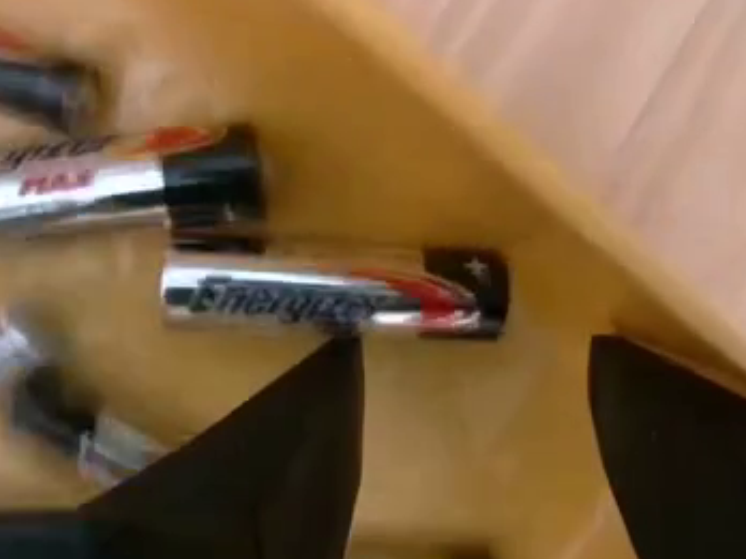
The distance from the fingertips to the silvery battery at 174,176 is 0.055 meters.
